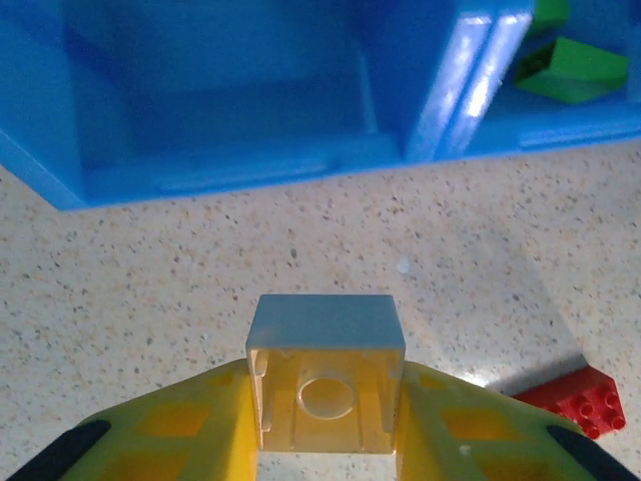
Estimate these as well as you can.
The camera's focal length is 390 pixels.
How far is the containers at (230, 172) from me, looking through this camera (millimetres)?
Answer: The camera is separated from the containers at (230, 172) by 157 millimetres.
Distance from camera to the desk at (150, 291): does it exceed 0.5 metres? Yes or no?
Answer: no
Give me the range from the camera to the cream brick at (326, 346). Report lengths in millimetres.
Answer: Relative to the camera, the cream brick at (326, 346) sits at a depth of 80 millimetres.
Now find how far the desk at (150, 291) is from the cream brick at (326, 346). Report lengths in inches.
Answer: The Euclidean distance from the cream brick at (326, 346) to the desk at (150, 291) measures 6.5 inches.
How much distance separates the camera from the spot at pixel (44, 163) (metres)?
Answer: Measured from the camera, the spot at pixel (44, 163) is 0.130 metres away.
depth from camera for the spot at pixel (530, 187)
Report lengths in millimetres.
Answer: The spot at pixel (530, 187) sits 226 millimetres from the camera.
